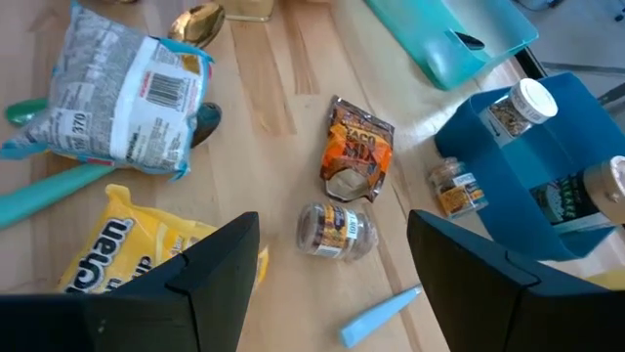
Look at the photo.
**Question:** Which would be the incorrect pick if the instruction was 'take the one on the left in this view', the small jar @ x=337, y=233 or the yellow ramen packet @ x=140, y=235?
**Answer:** the small jar

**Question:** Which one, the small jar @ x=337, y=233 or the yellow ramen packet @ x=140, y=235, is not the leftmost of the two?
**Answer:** the small jar

